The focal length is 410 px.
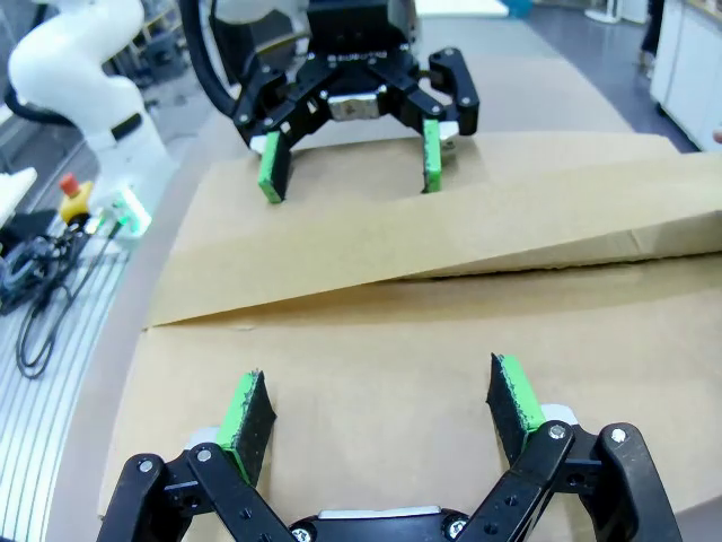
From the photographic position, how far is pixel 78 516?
22.1 cm

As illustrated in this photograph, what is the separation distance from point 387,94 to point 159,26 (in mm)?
4681

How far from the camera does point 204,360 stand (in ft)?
0.562

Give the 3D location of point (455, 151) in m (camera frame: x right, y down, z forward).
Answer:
(0.058, -0.079, 0.242)

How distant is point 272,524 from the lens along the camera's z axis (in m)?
0.069

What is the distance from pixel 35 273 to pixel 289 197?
64.9 centimetres

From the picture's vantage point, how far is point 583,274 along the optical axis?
0.585 ft

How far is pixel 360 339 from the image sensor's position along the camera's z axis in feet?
0.552

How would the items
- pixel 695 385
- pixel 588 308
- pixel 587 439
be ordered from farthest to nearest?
pixel 588 308
pixel 695 385
pixel 587 439

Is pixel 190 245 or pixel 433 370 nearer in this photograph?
pixel 433 370

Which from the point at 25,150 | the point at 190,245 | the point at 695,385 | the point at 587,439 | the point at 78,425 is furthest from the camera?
the point at 25,150

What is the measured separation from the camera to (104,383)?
0.298m

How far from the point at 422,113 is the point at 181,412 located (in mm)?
196

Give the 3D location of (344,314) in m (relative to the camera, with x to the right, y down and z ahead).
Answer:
(-0.008, 0.015, 0.184)

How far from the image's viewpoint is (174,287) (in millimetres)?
207

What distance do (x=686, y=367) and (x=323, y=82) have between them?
24.6 centimetres

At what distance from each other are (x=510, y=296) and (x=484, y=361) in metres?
0.040

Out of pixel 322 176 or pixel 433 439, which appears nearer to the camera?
pixel 433 439

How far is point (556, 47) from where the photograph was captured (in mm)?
2806

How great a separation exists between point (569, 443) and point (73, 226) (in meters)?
0.863

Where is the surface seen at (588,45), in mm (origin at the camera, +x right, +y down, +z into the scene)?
(2011, -2078, 2841)

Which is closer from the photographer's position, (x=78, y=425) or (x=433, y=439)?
(x=433, y=439)

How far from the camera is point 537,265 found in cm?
17.8
